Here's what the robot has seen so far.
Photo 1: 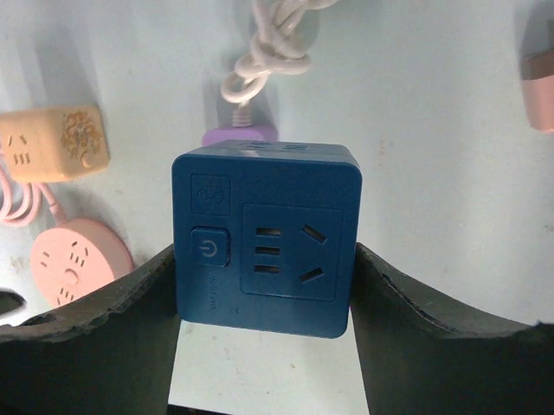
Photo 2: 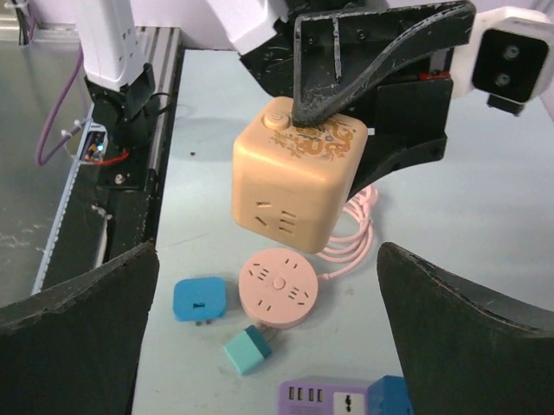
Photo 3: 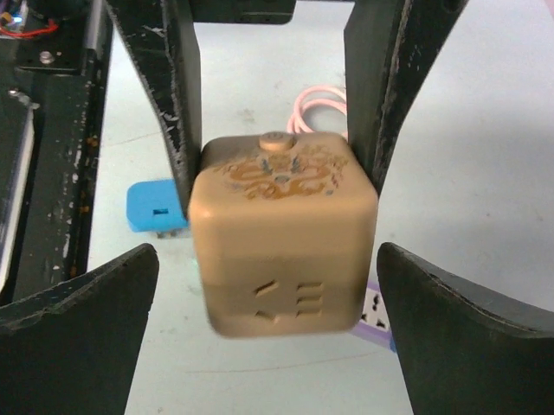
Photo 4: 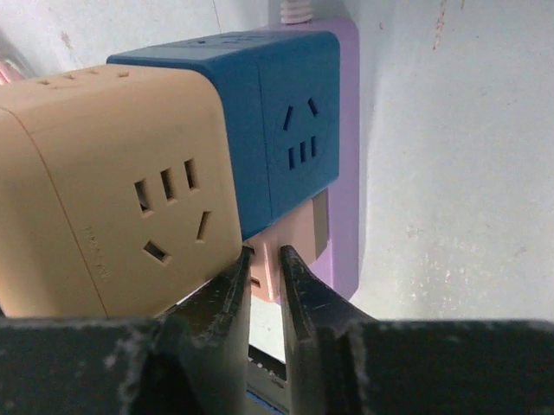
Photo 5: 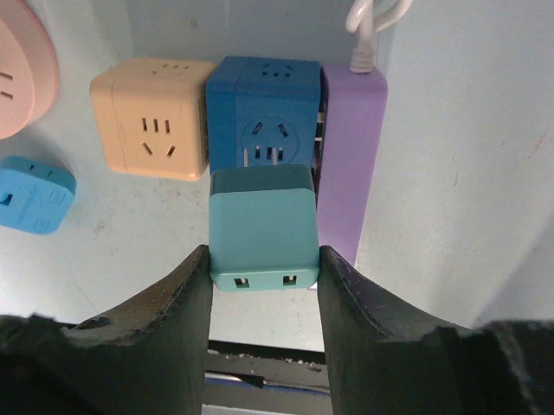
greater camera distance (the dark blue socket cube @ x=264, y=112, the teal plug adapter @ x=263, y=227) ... The dark blue socket cube
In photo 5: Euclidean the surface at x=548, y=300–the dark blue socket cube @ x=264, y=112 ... 33.0 cm
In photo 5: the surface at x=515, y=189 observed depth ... 28.1 cm
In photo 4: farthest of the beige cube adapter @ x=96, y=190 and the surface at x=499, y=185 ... The surface at x=499, y=185
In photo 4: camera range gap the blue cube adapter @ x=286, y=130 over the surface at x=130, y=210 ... 4.0 cm
